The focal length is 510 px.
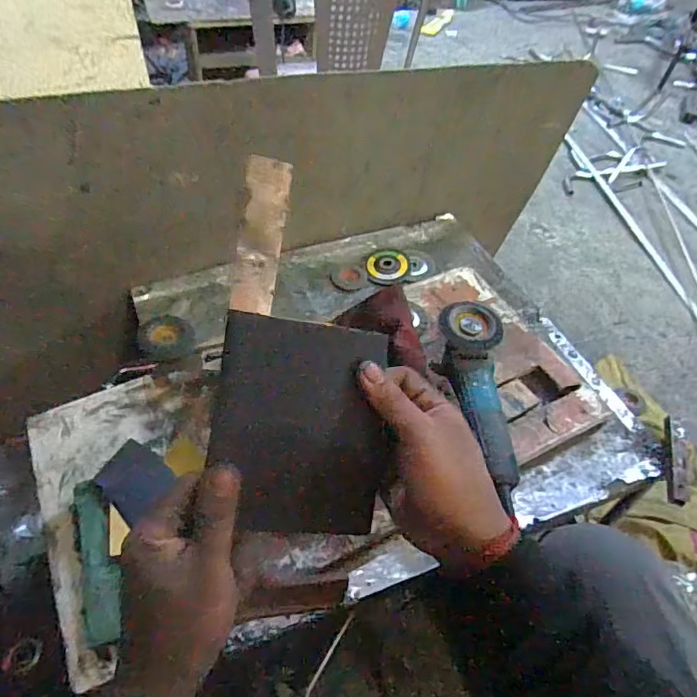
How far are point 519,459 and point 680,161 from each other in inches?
72.88

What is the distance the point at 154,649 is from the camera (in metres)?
0.282

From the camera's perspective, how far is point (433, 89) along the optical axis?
0.820 metres

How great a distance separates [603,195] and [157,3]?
1600 mm

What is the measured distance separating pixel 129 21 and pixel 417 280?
559mm

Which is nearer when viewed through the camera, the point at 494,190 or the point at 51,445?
the point at 51,445

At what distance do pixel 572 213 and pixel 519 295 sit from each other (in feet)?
3.334

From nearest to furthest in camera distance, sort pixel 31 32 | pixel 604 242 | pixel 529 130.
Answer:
1. pixel 31 32
2. pixel 529 130
3. pixel 604 242

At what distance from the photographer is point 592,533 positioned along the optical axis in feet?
1.510

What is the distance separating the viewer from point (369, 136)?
843 mm

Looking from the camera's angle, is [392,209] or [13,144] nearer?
[13,144]

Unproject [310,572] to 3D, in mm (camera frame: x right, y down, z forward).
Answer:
(-43, 256, 578)

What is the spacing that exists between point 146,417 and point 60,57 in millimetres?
457

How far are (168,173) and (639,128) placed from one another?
214.5 centimetres

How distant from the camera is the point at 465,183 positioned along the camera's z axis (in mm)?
1008

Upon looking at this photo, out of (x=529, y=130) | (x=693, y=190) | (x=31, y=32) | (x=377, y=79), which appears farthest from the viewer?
(x=693, y=190)

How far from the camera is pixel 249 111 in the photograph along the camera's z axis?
70.2 centimetres

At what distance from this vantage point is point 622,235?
1663 mm

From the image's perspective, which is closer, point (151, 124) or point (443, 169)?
point (151, 124)

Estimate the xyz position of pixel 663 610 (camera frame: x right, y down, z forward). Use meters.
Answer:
(0.251, 0.209, 0.405)

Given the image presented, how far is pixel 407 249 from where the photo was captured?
0.978 metres

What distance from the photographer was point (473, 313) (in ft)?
2.374

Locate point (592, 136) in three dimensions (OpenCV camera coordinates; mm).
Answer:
(994, -861, 2065)
